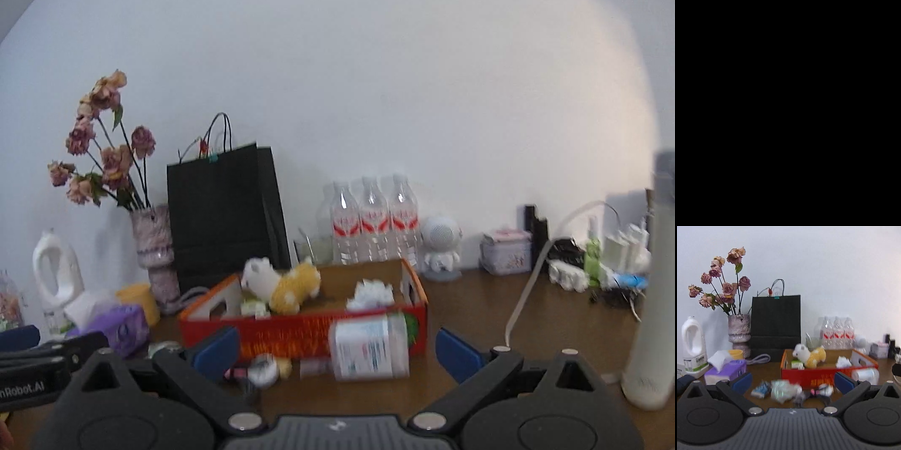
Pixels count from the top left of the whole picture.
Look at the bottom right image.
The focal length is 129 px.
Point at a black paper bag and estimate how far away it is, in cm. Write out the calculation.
Pixel: (776, 327)
Edges: (750, 328), (800, 328)
Span in pixels = 800 - 750 = 50 px
Physical span ≈ 25.3 cm
Distance = focal length × physical span / span in pixels = 129 × 25.3 / 50 = 65.3 cm
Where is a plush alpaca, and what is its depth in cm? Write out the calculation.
Pixel: (811, 357)
Edges: (792, 355), (825, 357)
Span in pixels = √((825 - 792)² + (357 - 355)²) = 33 px
Physical span ≈ 14.3 cm
Distance = focal length × physical span / span in pixels = 129 × 14.3 / 33 = 55.9 cm
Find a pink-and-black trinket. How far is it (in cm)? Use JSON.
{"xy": [820, 391], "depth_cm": 34.1}
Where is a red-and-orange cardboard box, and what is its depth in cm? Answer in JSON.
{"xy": [828, 377], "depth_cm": 37.0}
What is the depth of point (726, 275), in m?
0.696
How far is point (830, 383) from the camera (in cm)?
37.5
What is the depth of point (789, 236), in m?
0.629
